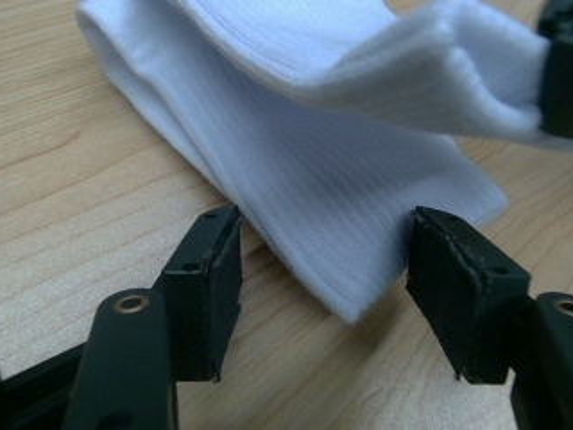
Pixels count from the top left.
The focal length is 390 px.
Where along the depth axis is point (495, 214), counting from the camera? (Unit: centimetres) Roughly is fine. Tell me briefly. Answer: Maybe 11 cm.
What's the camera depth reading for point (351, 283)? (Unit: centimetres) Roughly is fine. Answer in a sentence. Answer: Point (351, 283) sits about 9 cm away.
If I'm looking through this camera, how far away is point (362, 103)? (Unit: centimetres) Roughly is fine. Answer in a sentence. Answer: I'd say 6 cm.
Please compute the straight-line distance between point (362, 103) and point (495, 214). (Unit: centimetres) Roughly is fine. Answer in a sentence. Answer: It's about 7 cm.
